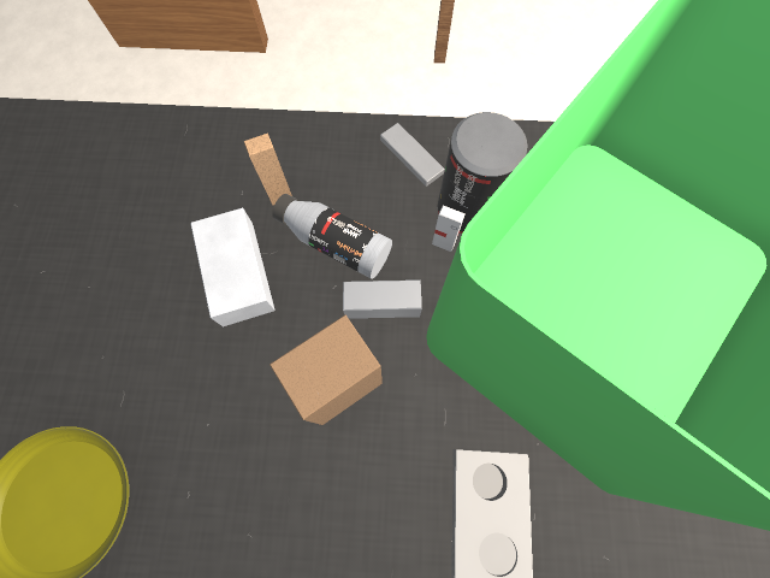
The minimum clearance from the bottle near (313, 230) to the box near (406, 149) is 0.088m.
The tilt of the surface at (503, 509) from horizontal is 0°.
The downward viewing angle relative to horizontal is 71°.
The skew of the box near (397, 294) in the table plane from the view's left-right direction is 1°.
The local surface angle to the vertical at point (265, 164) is 0°.
